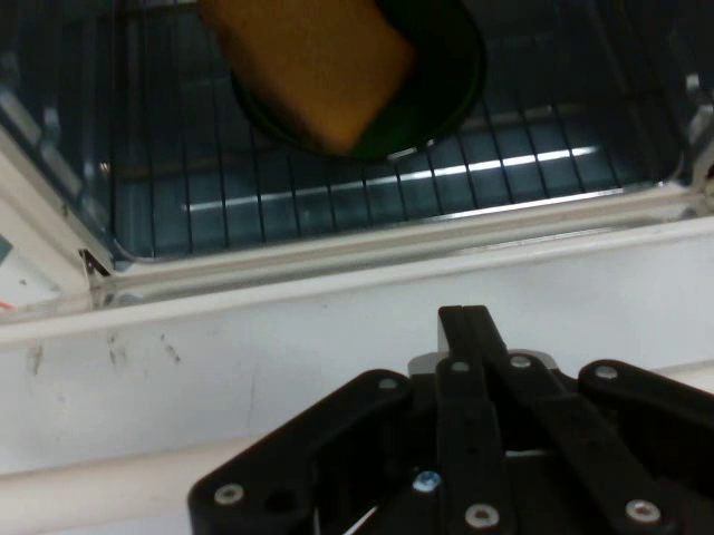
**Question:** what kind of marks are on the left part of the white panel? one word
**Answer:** scuffs

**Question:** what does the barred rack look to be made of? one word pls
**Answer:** metal

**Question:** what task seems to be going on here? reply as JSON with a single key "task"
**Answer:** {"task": "putting a dish with a brown item into a small oven or taking it out"}

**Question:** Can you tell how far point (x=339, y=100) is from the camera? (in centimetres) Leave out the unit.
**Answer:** 42.4

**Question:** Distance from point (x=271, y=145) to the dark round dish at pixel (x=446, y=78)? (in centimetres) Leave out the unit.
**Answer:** 13.6

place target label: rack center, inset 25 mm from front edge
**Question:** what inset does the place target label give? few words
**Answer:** 25 mm from front edge

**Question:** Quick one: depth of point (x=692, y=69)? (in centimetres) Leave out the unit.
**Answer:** 41.9

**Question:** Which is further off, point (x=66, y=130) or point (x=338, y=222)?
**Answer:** point (x=338, y=222)

